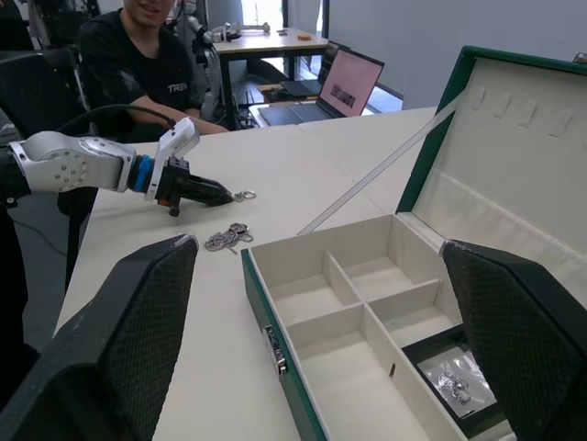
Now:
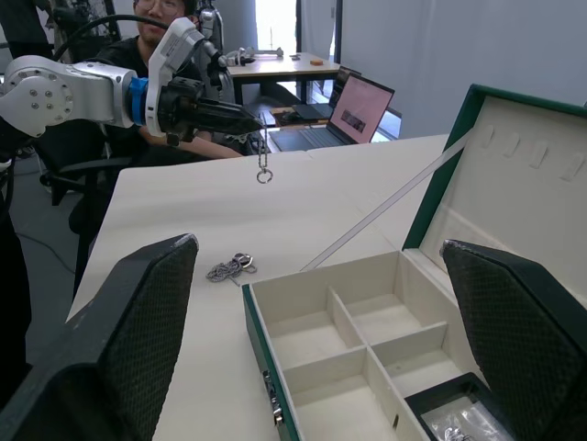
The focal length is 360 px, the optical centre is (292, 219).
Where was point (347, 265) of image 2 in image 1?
[342, 229]
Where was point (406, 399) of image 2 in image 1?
[403, 349]
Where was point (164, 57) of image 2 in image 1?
moved
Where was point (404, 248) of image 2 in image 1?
[398, 212]
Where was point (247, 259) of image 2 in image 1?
[243, 228]
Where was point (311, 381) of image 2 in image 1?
[311, 338]
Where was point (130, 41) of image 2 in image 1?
[113, 15]
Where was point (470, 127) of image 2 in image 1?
[462, 89]
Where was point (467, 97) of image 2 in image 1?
[459, 60]
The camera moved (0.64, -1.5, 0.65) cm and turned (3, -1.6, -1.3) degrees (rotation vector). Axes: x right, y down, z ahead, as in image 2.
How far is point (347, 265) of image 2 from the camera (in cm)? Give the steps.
Same point in image 1: (342, 229)
Lens distortion: small
Without the rotation = (342, 229) rotated by (-3, 1.6, 1.3) degrees = (352, 249)
Parallax in y = 249 - 265 = -16 px
Pixels from centre = 249 - 219 = 30 px
Depth = (focal length * move down - pixels from centre * move ahead) / parallax = (360 * (-1.5) - 30 * 0.65) / (-16) = (-540 - 19.5) / (-16) = -559.5 / (-16) = 35.0 cm
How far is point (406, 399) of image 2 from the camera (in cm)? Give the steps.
Same point in image 1: (403, 349)
Lens distortion: small
Without the rotation = (403, 349) rotated by (-3, 1.6, 1.3) degrees = (413, 375)
Parallax in y = 375 - 399 = -24 px
Pixels from centre = 375 - 219 = 156 px
Depth = (focal length * move down - pixels from centre * move ahead) / parallax = (360 * (-1.5) - 156 * 0.65) / (-24) = (-540 - 101.4) / (-24) = -641.4 / (-24) = 26.7 cm
